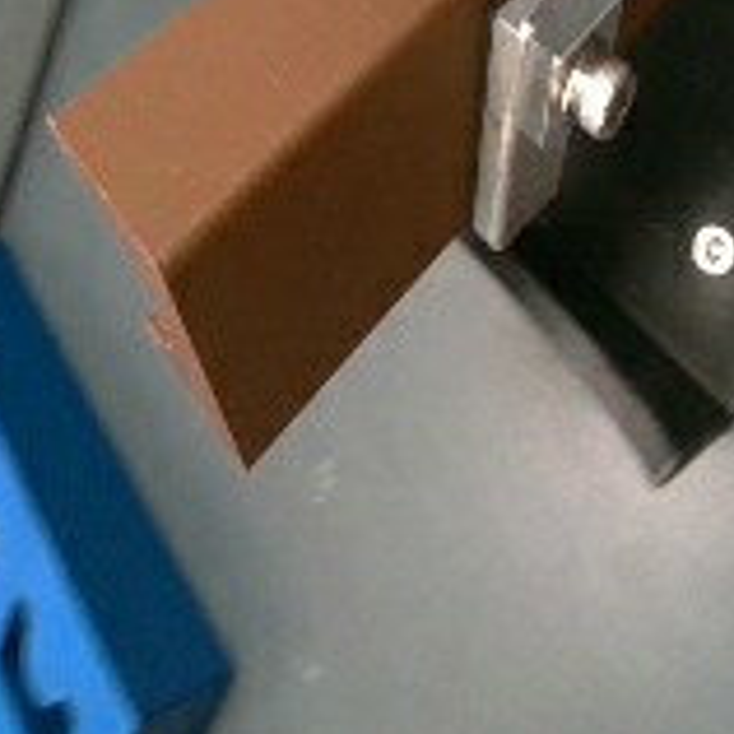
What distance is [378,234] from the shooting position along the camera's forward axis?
4.89 inches

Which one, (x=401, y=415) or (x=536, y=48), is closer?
(x=536, y=48)

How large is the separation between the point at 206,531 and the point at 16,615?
0.082 metres

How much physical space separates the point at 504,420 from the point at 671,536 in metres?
0.056

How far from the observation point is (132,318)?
0.341 metres

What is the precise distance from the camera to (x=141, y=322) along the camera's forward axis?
33.7cm

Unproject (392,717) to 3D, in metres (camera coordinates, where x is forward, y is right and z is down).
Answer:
(0.264, 0.009, 0.092)

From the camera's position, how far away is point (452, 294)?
0.245 meters

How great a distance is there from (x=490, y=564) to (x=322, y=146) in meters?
0.163

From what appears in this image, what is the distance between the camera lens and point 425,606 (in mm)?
255

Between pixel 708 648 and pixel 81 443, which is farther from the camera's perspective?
pixel 81 443

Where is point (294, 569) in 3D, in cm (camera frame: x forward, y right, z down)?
(28.8, -2.7, 5.8)

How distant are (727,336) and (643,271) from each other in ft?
0.085

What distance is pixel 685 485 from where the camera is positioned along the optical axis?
204mm

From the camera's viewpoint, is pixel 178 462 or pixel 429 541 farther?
pixel 178 462

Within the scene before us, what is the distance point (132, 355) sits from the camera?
34.2 centimetres

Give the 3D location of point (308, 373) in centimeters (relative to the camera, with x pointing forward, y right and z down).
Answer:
(13.1, -1.0, 0.1)

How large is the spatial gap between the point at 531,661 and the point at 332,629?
3.11 inches

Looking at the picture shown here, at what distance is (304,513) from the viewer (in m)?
0.285

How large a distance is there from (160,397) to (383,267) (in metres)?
0.223

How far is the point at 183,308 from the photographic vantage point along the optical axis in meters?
0.098

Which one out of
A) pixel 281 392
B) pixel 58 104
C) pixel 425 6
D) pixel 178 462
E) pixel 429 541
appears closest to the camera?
pixel 425 6

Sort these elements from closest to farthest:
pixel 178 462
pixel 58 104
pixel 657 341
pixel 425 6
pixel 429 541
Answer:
pixel 425 6
pixel 657 341
pixel 429 541
pixel 178 462
pixel 58 104
